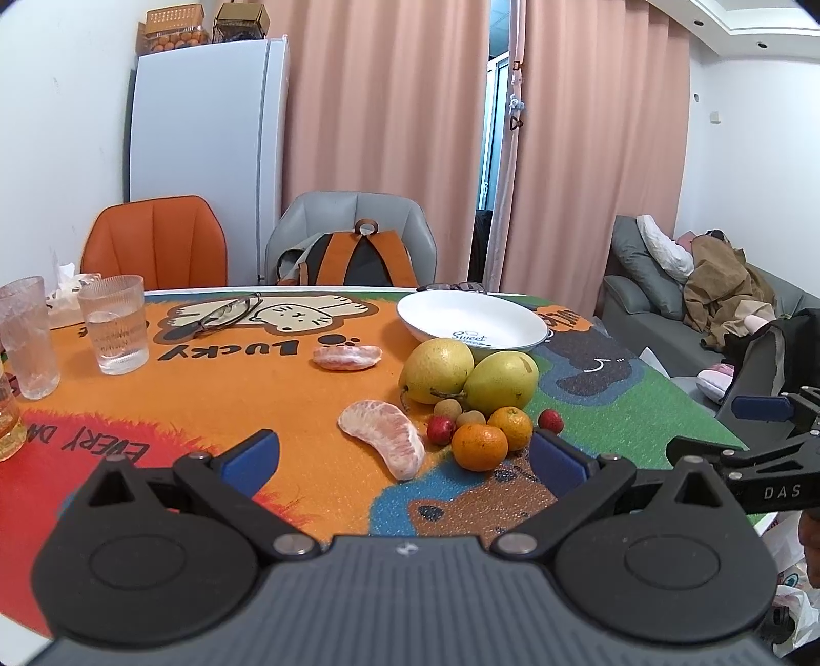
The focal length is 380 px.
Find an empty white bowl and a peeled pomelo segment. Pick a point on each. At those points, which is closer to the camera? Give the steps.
Empty white bowl: pixel (473, 324), depth ≈ 54.7 cm
Peeled pomelo segment: pixel (386, 437), depth ≈ 29.5 cm
Comparison: 29.5 < 54.7
Answer: peeled pomelo segment
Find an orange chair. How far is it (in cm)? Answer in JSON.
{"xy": [154, 244], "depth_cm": 95.3}
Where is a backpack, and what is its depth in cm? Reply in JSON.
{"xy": [359, 259], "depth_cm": 93.3}
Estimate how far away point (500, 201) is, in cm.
171.0
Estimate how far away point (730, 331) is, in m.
1.389
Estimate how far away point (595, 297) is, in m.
2.107
